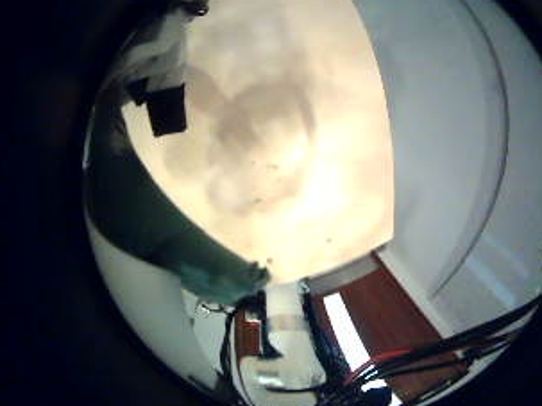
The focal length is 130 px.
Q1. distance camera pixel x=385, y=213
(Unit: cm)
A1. Estimated at 23.0cm.

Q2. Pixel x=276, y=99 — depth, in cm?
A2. That's 15.9cm.

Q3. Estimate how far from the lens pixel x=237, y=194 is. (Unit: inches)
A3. It's about 9.1in away.

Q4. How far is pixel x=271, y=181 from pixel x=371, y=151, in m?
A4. They're about 0.181m apart.

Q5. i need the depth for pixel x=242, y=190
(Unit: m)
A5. I'd say 0.227m.

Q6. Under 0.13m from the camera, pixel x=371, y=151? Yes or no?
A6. No

